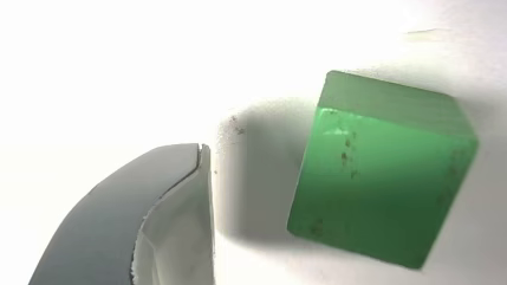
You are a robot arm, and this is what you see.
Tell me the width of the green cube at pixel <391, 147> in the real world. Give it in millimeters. About 40 mm, judging by the image.
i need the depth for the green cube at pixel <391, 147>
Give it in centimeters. The green cube at pixel <391, 147> sits about 11.8 cm away.
